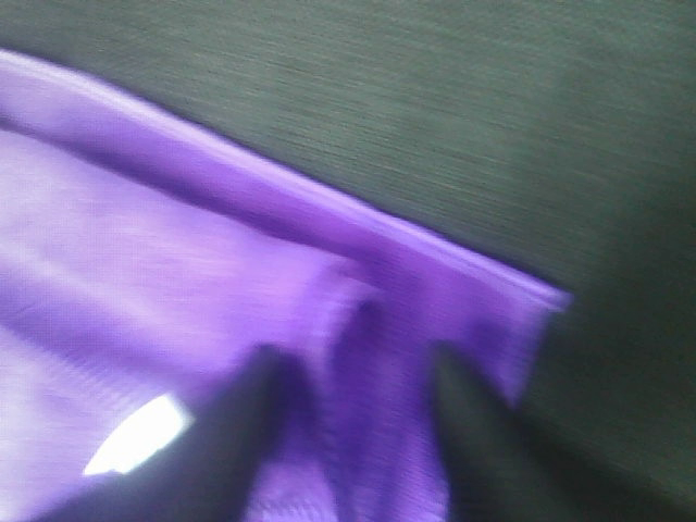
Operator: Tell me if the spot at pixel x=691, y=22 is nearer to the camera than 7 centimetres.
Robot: nope
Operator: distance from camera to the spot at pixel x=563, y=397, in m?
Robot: Roughly 0.138 metres from the viewpoint.
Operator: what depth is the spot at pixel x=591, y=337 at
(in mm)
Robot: Roughly 136 millimetres from the viewpoint.
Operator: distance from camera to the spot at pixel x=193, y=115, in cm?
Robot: Roughly 15.7 centimetres.
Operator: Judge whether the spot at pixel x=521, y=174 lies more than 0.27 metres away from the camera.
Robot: nope
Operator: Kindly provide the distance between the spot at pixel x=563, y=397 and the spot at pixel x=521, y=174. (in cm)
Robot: I get 5.7 centimetres.
